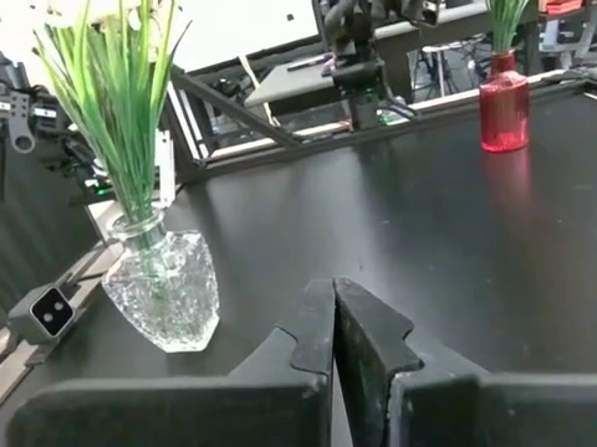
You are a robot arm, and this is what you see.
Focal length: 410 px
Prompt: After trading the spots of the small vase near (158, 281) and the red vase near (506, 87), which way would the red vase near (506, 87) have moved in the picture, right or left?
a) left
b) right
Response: a)

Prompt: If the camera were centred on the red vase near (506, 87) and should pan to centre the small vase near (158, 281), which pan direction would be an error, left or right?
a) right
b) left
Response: a)

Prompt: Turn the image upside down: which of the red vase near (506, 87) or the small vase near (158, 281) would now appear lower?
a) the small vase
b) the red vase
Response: b)

